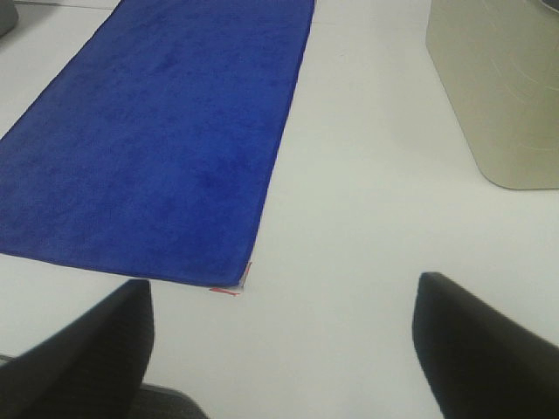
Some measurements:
Query: Pick the farther one: pixel (324, 149) or pixel (321, 308).
Result: Pixel (324, 149) is further.
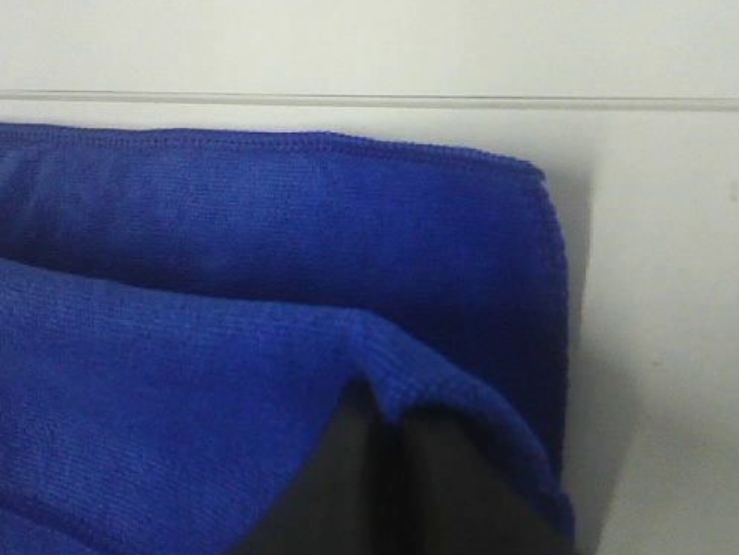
Query: Pick the farther one: pixel (326, 482) or pixel (431, 295).
Result: Pixel (431, 295) is further.
